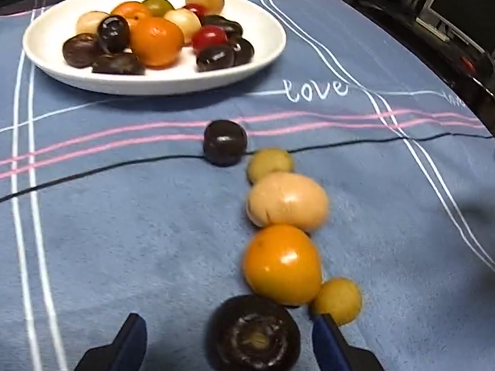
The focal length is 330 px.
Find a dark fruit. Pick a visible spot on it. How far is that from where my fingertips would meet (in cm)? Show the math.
Where the fingertips would meet: at (227, 318), depth ≈ 13.1 cm
Dark fruit: at (225, 143), depth ≈ 20.0 cm
Ahead = object depth − fingertip depth = 20.0 − 13.1 = 6.9 cm
Right of the fingertips ≈ -0.1 cm
Down from the fingertips ≈ -9.2 cm
Total distance = √(ahead² + right² + down²) = √(6.9² + (-0.1)² + (-9.2)²) = 11.5 cm
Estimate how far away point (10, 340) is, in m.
0.13
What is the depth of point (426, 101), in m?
0.31
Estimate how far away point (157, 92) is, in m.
0.21
